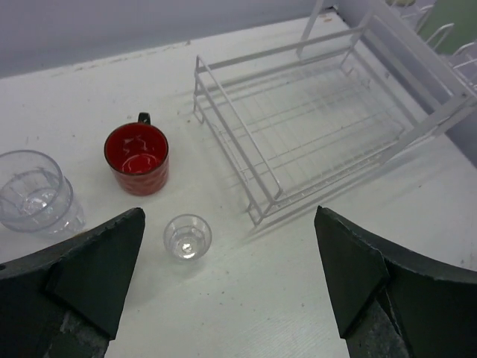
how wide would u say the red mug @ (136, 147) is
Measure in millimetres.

approximately 86 millimetres

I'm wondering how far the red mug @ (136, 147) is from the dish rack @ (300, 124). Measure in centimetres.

approximately 32.4 centimetres

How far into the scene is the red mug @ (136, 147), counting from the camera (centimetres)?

approximately 46.6 centimetres

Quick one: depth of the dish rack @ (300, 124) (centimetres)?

approximately 59.8 centimetres

